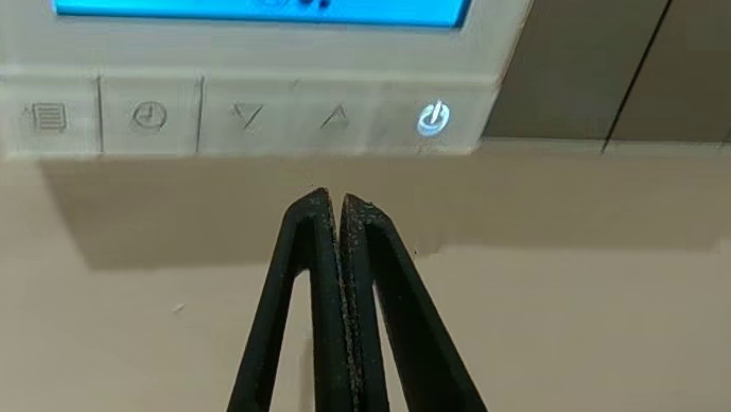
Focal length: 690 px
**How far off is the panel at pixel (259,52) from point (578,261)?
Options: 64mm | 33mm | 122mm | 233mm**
122mm

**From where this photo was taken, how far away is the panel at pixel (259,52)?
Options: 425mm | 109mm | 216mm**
109mm

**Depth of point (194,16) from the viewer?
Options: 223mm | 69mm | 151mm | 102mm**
102mm

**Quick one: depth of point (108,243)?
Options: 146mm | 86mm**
146mm

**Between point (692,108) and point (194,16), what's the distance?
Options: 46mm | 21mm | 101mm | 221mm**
101mm

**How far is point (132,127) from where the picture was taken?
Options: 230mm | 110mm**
110mm

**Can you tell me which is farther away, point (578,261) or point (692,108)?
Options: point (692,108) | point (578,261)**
point (578,261)

